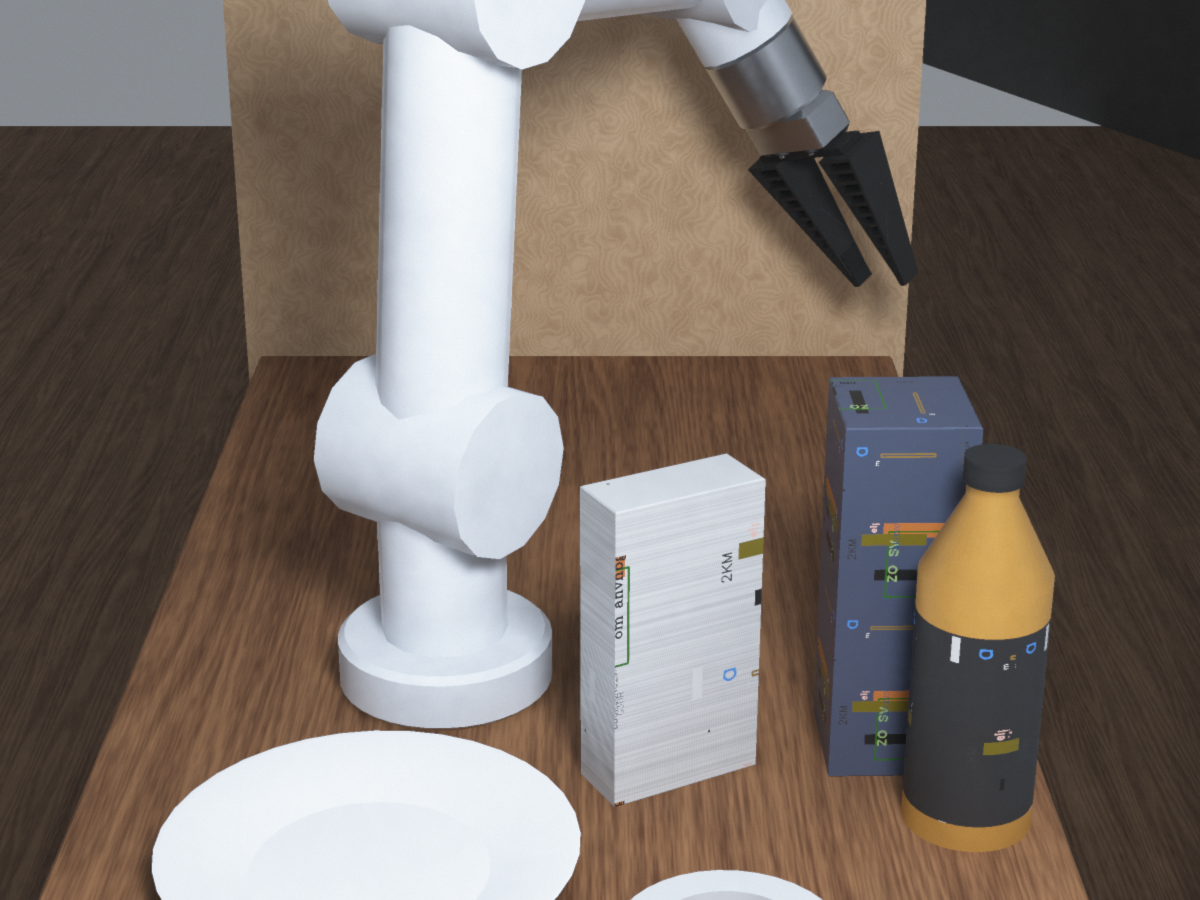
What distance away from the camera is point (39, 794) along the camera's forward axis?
8.494 ft

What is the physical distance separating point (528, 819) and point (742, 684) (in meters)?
0.14

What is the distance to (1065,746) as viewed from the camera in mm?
2694

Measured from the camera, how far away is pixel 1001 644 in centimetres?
103.3

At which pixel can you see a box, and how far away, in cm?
(670, 626), 109.2 cm

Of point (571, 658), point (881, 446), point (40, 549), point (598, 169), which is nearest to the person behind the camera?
point (881, 446)

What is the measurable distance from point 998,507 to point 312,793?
0.39 m

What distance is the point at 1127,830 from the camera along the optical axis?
99.16 inches

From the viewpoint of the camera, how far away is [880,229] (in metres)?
1.51

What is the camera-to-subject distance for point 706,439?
1.58m

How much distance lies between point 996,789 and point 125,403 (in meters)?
2.90

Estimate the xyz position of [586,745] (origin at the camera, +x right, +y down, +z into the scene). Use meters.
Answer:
(-0.007, 0.159, 1.134)

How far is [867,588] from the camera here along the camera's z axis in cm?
110.1

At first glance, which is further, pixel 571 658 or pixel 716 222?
pixel 716 222

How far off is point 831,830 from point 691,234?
706mm

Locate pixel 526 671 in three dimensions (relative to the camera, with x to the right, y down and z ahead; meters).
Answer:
(-0.042, 0.126, 1.198)

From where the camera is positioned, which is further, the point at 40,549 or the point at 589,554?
the point at 40,549

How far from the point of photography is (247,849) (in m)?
1.07
